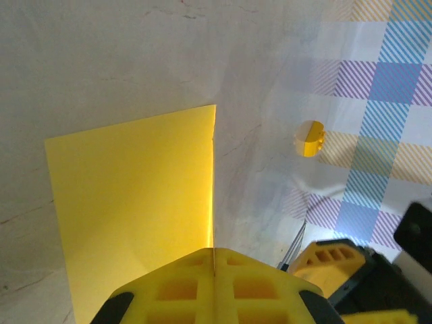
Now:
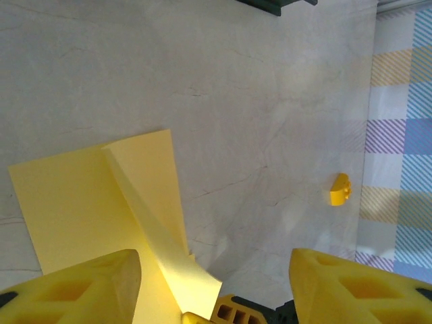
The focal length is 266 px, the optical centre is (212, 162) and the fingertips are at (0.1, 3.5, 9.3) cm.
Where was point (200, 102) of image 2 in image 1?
[195, 32]
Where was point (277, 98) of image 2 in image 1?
[281, 29]
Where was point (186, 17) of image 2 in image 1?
out of view
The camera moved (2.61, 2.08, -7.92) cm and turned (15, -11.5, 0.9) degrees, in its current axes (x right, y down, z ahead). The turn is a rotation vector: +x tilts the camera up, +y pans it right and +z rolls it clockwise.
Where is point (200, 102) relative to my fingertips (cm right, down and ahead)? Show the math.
In image 1: (195, 32)
Lens distortion: small
Corrected for the turn = (195, 32) rotated by (-15, 11.5, -0.9) degrees = (247, 110)
Shift in x = 247 - 200 = 47 px
Pixels from centre = 247 - 212 = 35 px
Depth = (focal length * move right - pixels from centre * move ahead) / shift = (266 * 2.61 - 35 * (-7.92)) / 47 = (694.26 - (-277.2)) / 47 = 971.46 / 47 = 20.7 cm
Right of the camera = (x - centre x) * depth / focal length = (200 - 212) * 20.7 / 266 = -0.9 cm
Down from the camera = (y - centre y) * depth / focal length = (102 - 162) * 20.7 / 266 = -4.7 cm
From the fingertips = (right, down, depth) - fingertips = (-0.9, -4.7, 20.7) - (0.1, 3.5, 9.3) = (-1.0, -8.2, 11.4) cm
Would closing now pinch that exact spot? no
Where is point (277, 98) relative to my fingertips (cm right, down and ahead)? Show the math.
In image 1: (281, 29)
Lens distortion: small
Corrected for the turn = (281, 29) rotated by (-15, 11.5, -0.9) degrees = (331, 100)
Shift in x = 331 - 277 = 54 px
Pixels from centre = 331 - 212 = 119 px
Depth = (focal length * move right - pixels from centre * move ahead) / shift = (266 * 2.61 - 119 * (-7.92)) / 54 = (694.26 - (-942.48)) / 54 = 1636.74 / 54 = 30.3 cm
Right of the camera = (x - centre x) * depth / focal length = (277 - 212) * 30.3 / 266 = 7.4 cm
Down from the camera = (y - centre y) * depth / focal length = (98 - 162) * 30.3 / 266 = -7.3 cm
From the fingertips = (right, down, depth) - fingertips = (7.4, -7.3, 30.3) - (0.1, 3.5, 9.3) = (7.3, -10.8, 21.0) cm
Would closing now pinch that exact spot? no
